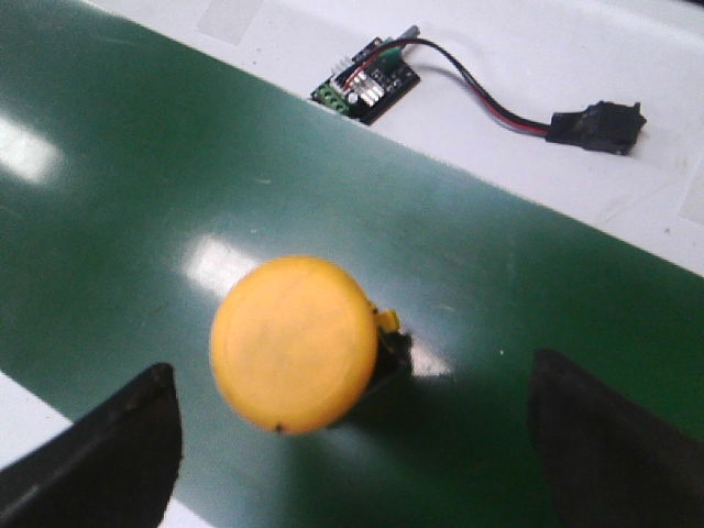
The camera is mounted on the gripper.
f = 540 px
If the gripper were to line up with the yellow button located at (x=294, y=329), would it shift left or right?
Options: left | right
left
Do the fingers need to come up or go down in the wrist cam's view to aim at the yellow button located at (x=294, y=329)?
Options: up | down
up
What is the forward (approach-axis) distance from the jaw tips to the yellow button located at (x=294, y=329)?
0.008 meters
